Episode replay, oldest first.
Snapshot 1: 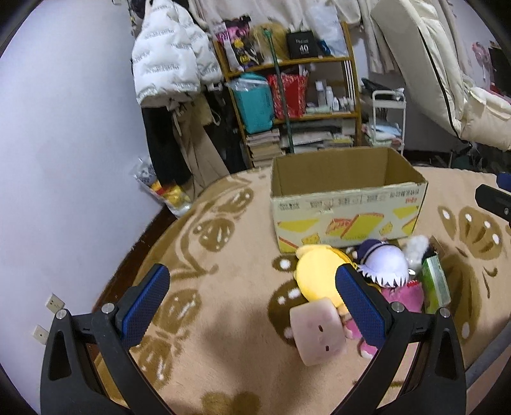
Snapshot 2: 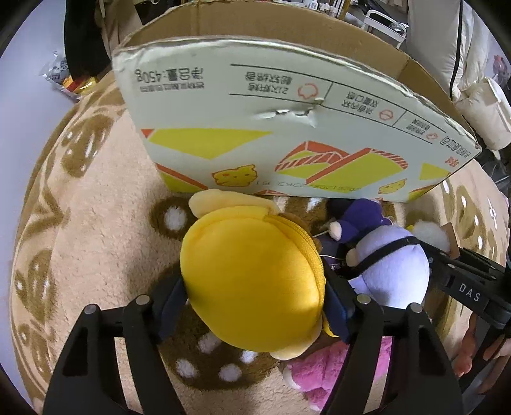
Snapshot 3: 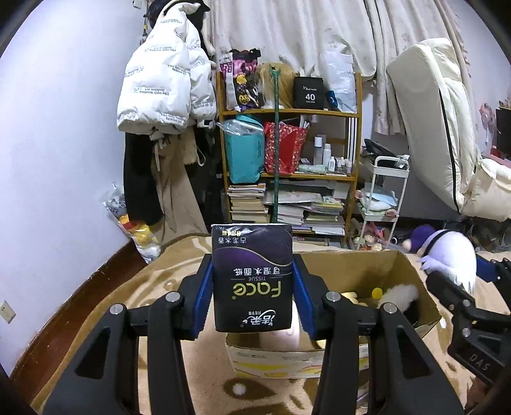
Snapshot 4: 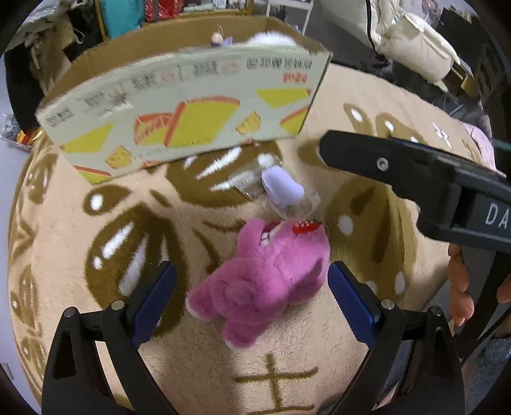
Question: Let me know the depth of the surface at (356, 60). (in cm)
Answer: 106.4

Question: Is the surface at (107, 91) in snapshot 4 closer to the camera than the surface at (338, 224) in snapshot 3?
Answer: Yes.

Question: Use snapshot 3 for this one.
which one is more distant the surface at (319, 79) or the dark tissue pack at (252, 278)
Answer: surface at (319, 79)

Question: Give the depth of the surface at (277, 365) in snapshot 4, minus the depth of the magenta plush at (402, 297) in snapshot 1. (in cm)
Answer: -4.0

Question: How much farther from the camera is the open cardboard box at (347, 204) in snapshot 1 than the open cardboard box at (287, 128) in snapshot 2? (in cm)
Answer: 16.1

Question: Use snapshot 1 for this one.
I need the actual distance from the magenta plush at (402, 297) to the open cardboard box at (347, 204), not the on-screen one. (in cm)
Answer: 14.6

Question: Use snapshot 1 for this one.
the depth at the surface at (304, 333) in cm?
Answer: 17.4

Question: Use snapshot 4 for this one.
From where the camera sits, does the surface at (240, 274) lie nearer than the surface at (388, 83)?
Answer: Yes.

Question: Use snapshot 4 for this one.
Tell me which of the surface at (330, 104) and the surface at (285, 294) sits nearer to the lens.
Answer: surface at (285, 294)

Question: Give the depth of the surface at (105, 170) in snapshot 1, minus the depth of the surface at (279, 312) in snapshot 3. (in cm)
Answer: 74.1

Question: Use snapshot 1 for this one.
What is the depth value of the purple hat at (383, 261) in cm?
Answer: 19.9

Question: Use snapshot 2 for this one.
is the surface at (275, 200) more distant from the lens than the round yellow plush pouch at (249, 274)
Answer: Yes.

